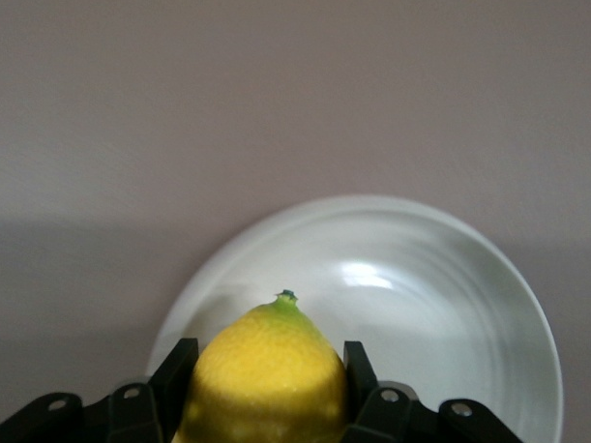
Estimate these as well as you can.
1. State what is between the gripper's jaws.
A yellow lemon is between the two black gripper jaws.
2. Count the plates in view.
One plate
3. What's the camera-distance offset of the spot at (471,105) beyond the lemon near (267,383) (inches)?
3.5
4. In this picture, how far from the camera is the spot at (404,299) (inches)?
7.5
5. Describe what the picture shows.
A black gripper has its jaws on either side of a yellow lemon with a greenish tip, in front of a round white plate on a plain greyish surface.
